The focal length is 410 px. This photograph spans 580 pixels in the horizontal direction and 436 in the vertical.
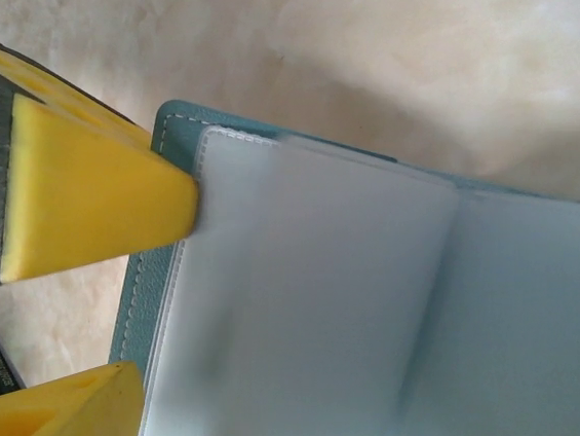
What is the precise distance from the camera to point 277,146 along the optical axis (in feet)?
0.30

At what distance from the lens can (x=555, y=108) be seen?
9.0cm

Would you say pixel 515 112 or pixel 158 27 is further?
pixel 158 27

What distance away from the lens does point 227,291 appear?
0.10 meters

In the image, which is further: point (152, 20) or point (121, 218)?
point (152, 20)

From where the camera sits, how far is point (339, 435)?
3.83 inches

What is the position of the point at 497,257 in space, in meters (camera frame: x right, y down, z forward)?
(0.043, 0.008, 0.084)

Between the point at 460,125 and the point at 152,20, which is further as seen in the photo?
the point at 152,20

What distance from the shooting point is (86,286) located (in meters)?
0.23

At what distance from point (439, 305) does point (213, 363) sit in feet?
0.18

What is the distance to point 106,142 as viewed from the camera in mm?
78

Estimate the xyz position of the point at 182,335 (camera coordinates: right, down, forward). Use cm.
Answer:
(-2.7, 2.9, 9.8)

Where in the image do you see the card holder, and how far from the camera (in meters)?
(346, 318), 0.094 meters

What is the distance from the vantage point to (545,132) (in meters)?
0.09

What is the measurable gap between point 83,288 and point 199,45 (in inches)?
6.16

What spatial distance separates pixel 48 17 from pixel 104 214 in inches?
11.86

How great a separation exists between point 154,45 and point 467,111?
0.16m

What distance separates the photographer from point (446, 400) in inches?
3.36
